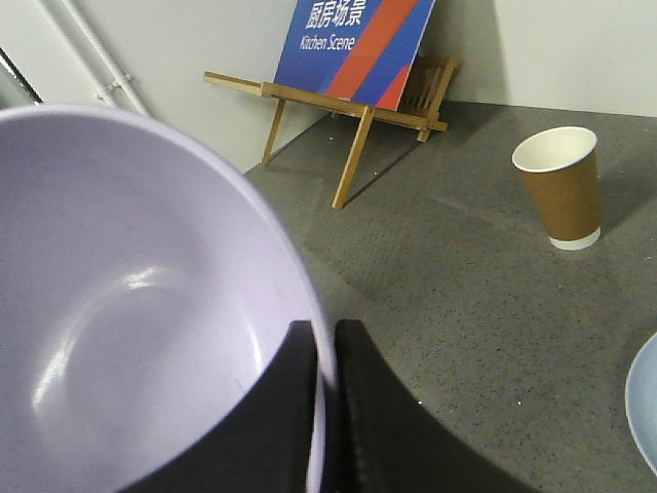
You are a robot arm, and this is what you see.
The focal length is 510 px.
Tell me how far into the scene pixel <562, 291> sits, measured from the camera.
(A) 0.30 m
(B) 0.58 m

B

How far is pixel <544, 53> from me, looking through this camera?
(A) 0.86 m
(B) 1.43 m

A

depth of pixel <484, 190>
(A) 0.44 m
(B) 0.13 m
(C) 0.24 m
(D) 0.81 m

D

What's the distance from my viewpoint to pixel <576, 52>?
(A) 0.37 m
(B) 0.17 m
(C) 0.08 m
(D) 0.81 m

D

